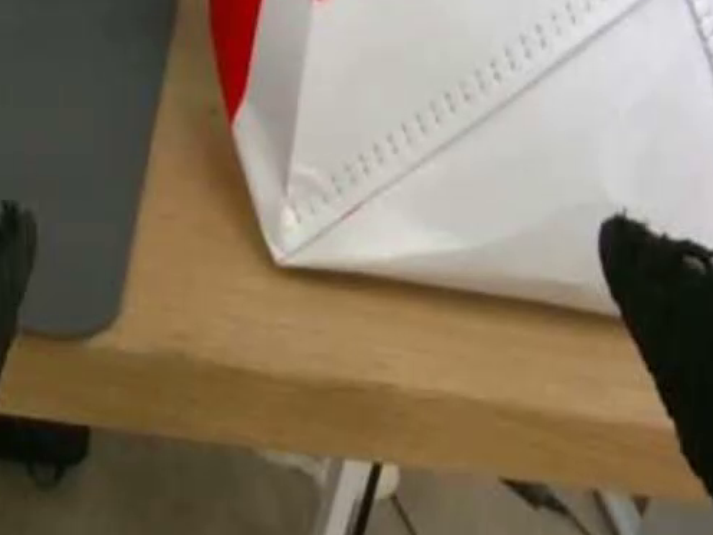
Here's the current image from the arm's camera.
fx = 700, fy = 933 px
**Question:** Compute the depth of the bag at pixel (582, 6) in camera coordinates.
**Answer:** 0.210 m

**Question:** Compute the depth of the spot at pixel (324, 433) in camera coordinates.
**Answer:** 0.197 m

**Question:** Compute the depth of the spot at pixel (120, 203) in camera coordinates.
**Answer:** 0.230 m

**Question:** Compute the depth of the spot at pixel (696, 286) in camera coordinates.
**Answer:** 0.110 m

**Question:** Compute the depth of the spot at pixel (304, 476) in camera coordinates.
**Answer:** 1.310 m

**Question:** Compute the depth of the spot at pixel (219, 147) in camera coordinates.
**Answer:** 0.279 m

